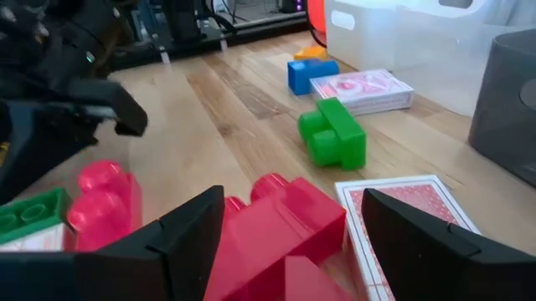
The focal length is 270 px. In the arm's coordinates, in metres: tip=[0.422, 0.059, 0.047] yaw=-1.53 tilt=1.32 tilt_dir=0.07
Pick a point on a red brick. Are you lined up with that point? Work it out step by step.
Red brick: pixel (280, 230)
Spot straight below the gripper: (299, 247)
Offset right in the image ≈ -0.008 m
Offset up in the image ≈ 0.009 m
Image right, in the arm's axes = (cos(yaw), sin(yaw)) = (cos(-1.53), sin(-1.53)) = (0.041, -0.999)
Image up, in the arm's axes = (-sin(yaw), cos(yaw)) = (0.999, 0.041)
Move = offset right × image right + offset up × image up = -0.008 × (0.041, -0.999) + 0.009 × (0.999, 0.041) = (0.009, 0.008) m
Target = tip + move = (0.422, 0.059) + (0.009, 0.008) = (0.431, 0.067) m
Length of the move = √(0.009² + 0.008²) = 0.012 m
Lined up (within 0.02 m)? 0.012 < 0.02, so yes
